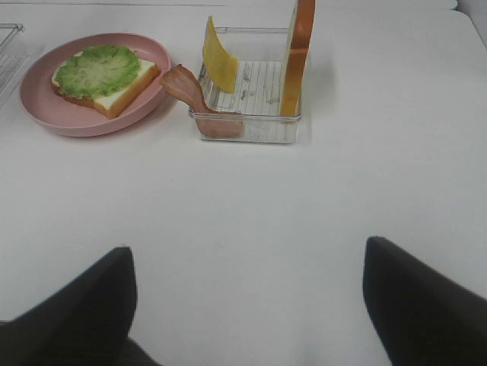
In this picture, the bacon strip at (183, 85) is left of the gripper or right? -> From what I can see, left.
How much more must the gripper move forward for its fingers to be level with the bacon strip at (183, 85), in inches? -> 13.7 in or so.
